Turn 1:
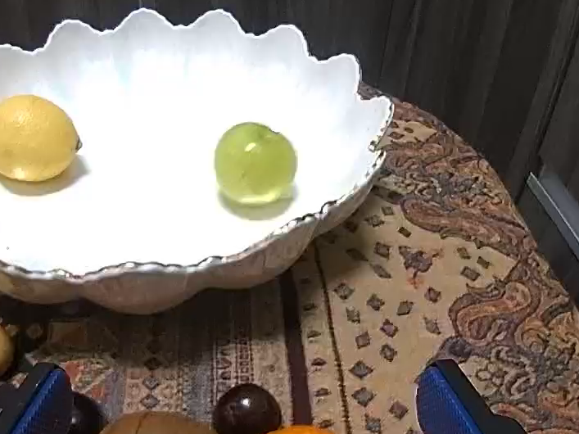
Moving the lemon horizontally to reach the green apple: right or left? Right
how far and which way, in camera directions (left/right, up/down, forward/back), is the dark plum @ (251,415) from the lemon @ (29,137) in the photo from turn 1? Right by 130 millimetres, down by 127 millimetres and back by 94 millimetres
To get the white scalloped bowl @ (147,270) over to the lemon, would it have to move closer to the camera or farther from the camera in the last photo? Farther
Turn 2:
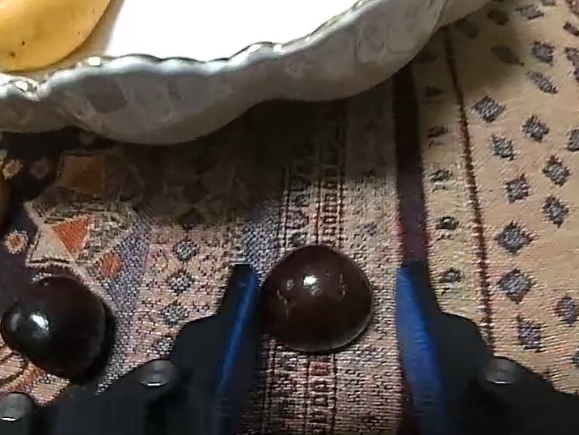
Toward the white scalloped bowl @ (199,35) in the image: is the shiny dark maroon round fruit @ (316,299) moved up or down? Up
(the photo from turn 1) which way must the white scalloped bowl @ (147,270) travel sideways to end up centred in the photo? Right
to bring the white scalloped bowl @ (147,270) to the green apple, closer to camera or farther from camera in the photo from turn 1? Farther
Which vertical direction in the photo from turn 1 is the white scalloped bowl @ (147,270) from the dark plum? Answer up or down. Up
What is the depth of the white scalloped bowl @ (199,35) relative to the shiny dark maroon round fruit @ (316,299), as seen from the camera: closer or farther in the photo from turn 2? Farther
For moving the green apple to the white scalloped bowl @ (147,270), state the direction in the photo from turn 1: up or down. Down
